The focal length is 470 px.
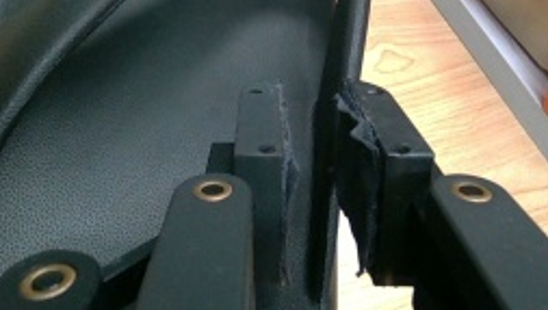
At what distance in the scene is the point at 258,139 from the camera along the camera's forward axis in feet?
0.276

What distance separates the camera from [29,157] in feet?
0.357

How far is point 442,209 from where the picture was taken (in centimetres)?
7.1

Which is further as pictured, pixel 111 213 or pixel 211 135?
pixel 211 135

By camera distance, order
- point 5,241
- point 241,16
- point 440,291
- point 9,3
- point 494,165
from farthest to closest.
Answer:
point 494,165, point 241,16, point 9,3, point 5,241, point 440,291

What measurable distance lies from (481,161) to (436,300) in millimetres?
126

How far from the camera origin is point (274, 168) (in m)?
0.080

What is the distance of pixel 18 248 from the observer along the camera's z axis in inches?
3.90

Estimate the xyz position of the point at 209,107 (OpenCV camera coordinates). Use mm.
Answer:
(-20, -15, 145)

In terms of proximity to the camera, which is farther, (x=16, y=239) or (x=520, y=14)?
(x=520, y=14)

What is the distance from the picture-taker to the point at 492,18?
0.210 meters

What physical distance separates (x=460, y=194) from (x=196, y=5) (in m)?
0.117

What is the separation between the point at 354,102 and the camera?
0.097 m

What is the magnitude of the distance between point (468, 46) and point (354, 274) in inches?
4.88

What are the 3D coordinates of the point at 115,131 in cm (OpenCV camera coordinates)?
(-4.2, -0.7, 12.5)

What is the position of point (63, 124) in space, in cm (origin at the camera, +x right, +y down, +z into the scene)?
(-5.3, -0.8, 11.8)

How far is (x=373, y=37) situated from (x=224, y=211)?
14.8 cm

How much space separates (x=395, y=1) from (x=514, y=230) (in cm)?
16.9

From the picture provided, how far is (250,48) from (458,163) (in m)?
0.091

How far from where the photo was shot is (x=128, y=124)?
0.128m

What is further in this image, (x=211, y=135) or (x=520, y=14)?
(x=520, y=14)

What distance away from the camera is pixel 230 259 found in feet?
0.202

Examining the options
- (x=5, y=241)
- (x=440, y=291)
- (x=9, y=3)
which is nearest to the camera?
(x=440, y=291)
